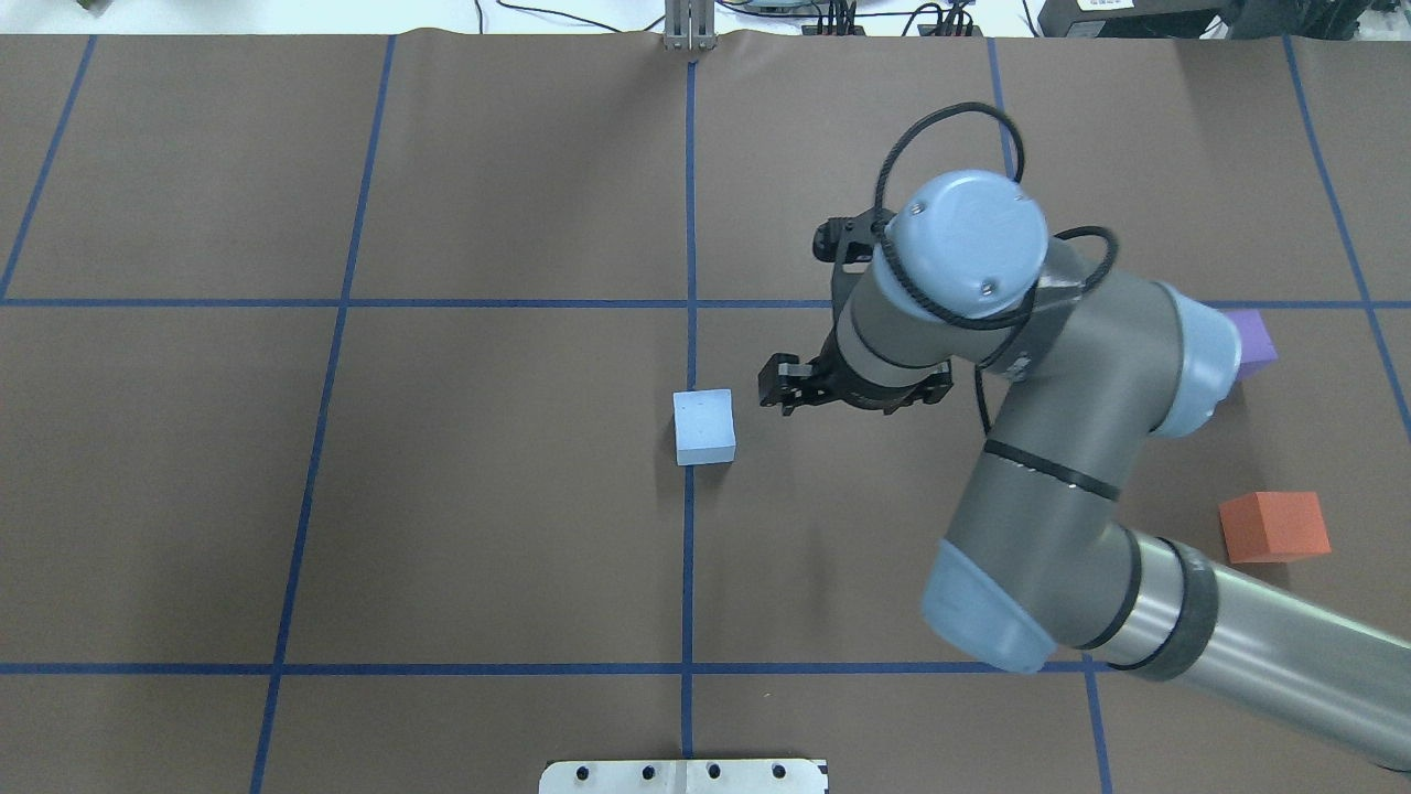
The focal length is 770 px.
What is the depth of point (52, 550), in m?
0.784
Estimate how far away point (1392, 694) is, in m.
0.419
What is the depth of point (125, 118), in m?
0.983
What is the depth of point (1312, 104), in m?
1.021
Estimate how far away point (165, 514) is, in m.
0.799
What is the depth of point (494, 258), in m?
0.922
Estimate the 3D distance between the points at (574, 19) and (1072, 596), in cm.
111.8
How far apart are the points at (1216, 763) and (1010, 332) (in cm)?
60.2
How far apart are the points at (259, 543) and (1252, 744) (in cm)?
100.1
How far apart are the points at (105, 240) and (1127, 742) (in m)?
1.244
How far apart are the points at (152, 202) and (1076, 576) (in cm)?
107.0
